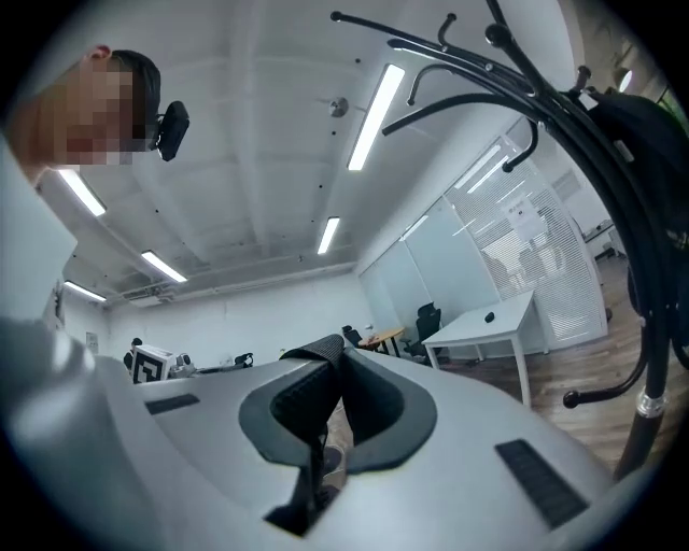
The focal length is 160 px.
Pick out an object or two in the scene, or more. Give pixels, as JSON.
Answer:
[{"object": "strap", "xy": [315, 352]}]

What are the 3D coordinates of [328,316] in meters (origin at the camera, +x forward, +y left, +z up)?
(4.310, 0.467, -1.240)

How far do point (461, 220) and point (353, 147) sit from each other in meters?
1.646

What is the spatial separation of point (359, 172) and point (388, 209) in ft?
3.039

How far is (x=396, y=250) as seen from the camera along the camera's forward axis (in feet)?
10.398

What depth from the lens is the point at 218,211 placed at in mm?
2545

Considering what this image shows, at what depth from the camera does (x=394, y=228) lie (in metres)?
3.081

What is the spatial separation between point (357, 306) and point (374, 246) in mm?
1815

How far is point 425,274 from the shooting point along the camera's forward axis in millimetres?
2625

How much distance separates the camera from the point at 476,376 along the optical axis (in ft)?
4.902

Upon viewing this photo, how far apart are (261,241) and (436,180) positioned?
12.809 ft

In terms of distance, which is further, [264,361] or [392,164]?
[264,361]

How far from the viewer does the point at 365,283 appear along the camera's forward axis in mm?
4555

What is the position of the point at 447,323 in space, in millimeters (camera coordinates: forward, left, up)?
(2374, -1678, -863)

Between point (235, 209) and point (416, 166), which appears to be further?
point (235, 209)

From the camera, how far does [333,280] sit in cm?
475.3

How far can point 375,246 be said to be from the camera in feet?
12.448

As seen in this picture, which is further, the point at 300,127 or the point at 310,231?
the point at 310,231
